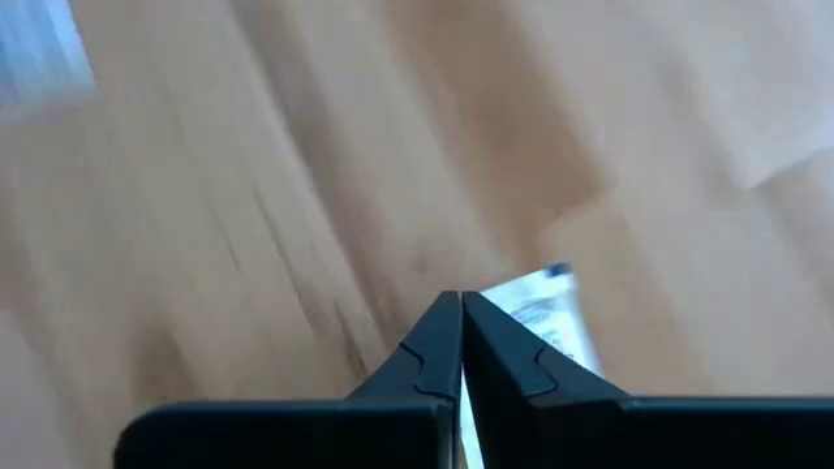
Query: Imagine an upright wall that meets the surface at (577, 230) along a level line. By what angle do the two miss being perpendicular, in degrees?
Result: 0
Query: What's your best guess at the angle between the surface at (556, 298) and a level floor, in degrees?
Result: 3
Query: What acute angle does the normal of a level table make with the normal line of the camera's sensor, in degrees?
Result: 7
